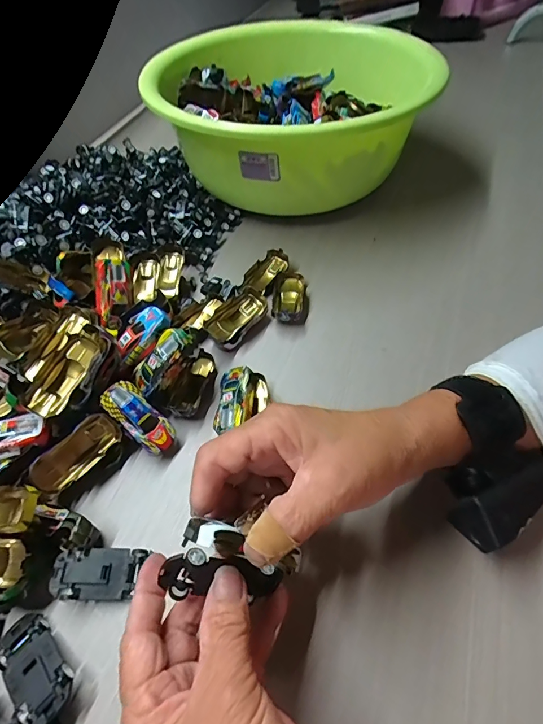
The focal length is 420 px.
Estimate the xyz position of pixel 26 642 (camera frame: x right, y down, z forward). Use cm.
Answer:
(-14.6, 16.8, 25.1)

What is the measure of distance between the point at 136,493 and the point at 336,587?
0.512 ft

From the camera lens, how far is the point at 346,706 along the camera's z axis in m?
0.229

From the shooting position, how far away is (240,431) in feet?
0.710

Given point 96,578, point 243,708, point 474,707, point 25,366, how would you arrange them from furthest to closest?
1. point 25,366
2. point 96,578
3. point 474,707
4. point 243,708

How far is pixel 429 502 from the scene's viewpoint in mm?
280

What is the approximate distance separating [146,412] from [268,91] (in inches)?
14.33

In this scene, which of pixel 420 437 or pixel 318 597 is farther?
pixel 318 597

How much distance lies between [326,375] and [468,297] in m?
0.184

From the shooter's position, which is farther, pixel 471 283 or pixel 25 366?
pixel 471 283

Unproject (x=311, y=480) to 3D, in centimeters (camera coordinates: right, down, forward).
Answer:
(1.9, 5.7, 19.9)

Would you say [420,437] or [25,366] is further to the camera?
[25,366]

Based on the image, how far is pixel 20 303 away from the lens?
36.6 centimetres

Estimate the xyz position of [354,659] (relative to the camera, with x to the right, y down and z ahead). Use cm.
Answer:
(4.8, 17.1, 24.0)

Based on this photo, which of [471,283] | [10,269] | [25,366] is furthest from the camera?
[471,283]

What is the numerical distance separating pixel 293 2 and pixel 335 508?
1.209 m

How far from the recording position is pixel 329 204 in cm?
46.8

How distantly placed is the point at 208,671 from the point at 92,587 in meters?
0.120

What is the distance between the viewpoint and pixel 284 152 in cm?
38.7

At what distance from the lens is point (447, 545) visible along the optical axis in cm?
26.5

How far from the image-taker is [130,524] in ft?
0.978

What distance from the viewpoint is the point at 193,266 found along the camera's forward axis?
0.462 metres

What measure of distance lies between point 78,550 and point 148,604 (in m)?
0.086
